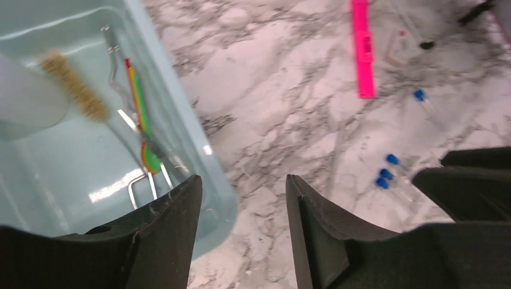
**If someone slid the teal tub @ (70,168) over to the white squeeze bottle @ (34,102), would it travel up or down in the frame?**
Up.

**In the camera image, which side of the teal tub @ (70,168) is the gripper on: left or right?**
Right.

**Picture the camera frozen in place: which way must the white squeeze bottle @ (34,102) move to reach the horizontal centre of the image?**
Right.

